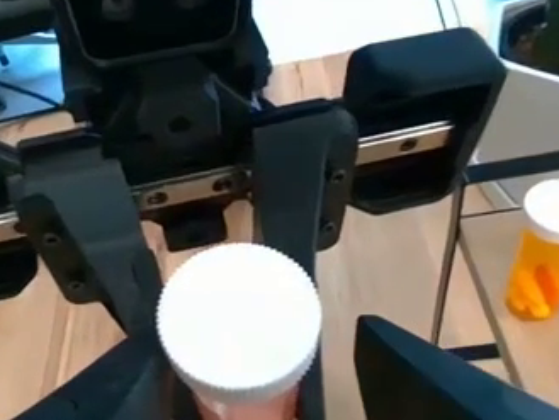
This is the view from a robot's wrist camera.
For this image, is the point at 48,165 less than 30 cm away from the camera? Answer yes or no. yes
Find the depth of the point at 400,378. 8.7 cm
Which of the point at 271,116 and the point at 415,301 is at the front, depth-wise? the point at 271,116
